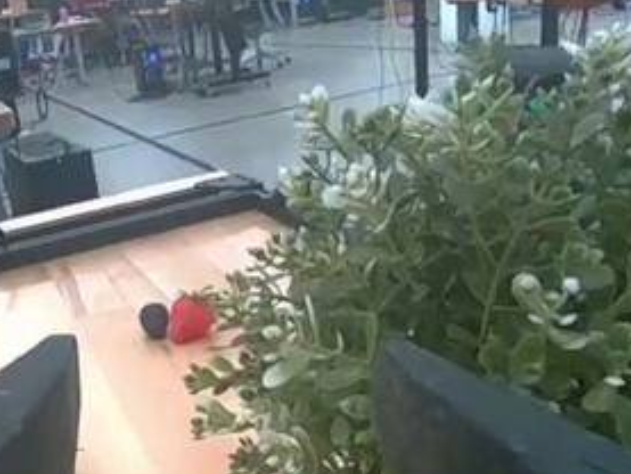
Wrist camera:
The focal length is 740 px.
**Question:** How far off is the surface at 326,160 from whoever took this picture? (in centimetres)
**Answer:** Roughly 21.0 centimetres from the viewpoint.

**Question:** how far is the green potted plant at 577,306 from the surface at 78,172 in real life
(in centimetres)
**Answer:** Around 252.6 centimetres, point to point.

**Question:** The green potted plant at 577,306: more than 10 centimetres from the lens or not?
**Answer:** yes

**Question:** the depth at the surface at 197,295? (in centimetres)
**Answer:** I'd say 53.7 centimetres.

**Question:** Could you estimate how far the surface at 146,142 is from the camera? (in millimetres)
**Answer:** Close to 4698 millimetres.

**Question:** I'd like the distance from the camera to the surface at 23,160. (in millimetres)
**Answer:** Roughly 2365 millimetres from the viewpoint.

